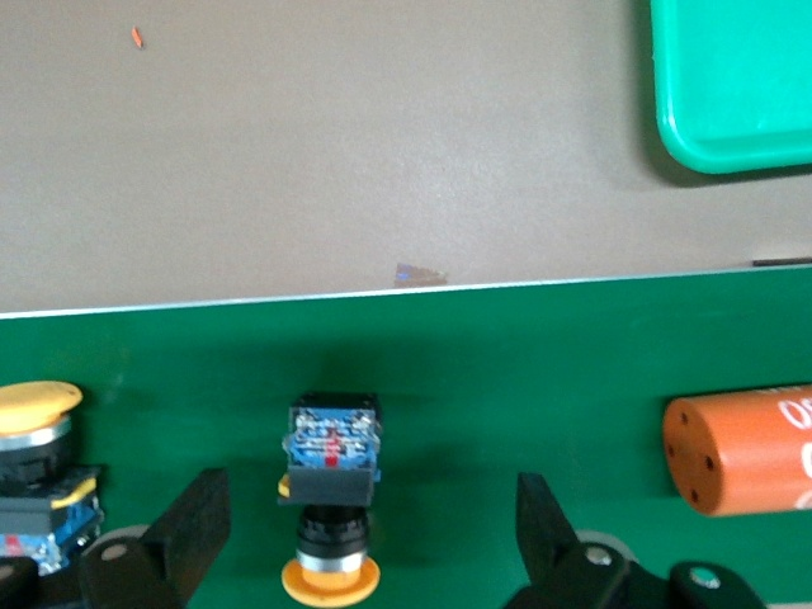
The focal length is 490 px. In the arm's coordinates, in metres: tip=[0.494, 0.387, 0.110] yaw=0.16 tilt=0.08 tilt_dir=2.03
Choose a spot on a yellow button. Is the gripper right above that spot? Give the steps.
Yellow button: pixel (329, 508)
Spot straight below the gripper: (380, 464)
Offset right in the picture ≈ -0.020 m
Offset up in the picture ≈ -0.018 m
Picture right, in the arm's axes = (cos(yaw), sin(yaw)) = (cos(0.16), sin(0.16)) = (0.987, 0.159)
Picture up, in the arm's axes = (-sin(yaw), cos(yaw)) = (-0.159, 0.987)
Move = offset right · picture right + offset up · picture up = -0.020 · (0.987, 0.159) + (-0.018) · (-0.159, 0.987) = (-0.017, -0.021) m
Goal = tip + move = (0.494, 0.387) + (-0.017, -0.021) = (0.477, 0.366) m
Distance to move = √((-0.017)² + (-0.021)²) = 0.027 m
Lined up (within 0.02 m)? 0.027 ≥ 0.02, so no
